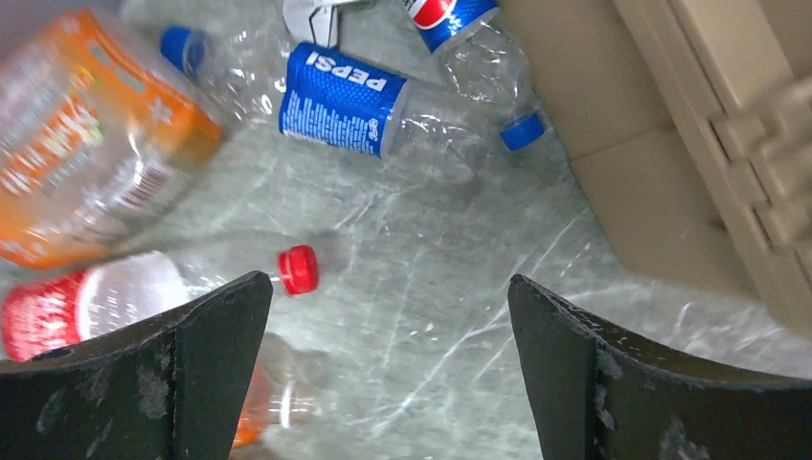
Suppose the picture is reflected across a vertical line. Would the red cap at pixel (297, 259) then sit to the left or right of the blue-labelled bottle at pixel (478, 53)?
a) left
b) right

b

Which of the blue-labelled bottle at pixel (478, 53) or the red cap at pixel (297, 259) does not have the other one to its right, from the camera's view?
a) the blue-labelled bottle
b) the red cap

a

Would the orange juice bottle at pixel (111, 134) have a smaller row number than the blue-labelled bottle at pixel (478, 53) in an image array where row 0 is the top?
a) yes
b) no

b

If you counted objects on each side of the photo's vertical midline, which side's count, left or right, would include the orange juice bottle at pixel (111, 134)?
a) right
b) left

b

